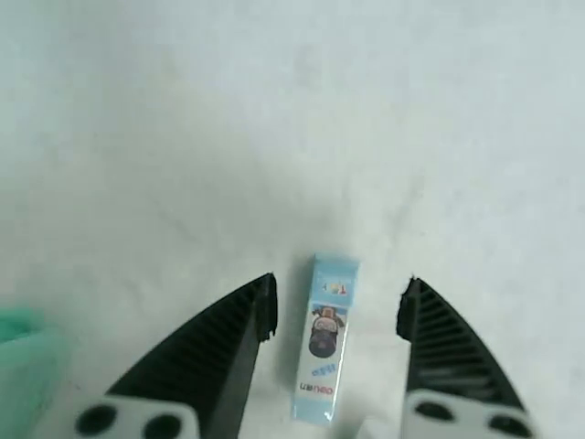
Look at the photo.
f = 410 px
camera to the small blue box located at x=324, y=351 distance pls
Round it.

Roughly 6 in

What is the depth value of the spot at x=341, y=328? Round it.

Roughly 6 in

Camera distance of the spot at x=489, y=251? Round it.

Roughly 6 in

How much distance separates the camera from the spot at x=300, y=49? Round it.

Roughly 7 in

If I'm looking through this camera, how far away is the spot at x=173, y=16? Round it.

Roughly 7 in

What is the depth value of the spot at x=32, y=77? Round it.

Roughly 7 in

